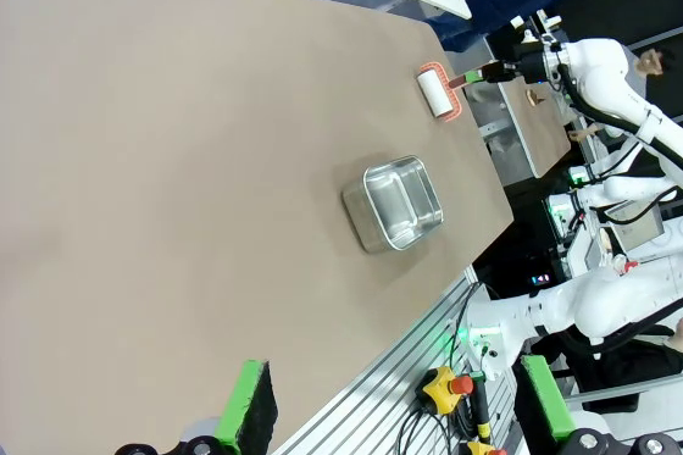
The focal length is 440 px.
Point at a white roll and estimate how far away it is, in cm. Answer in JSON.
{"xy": [434, 93], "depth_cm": 94.7}
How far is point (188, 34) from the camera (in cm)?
47.6
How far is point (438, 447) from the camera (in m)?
0.910
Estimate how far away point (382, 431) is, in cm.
79.2
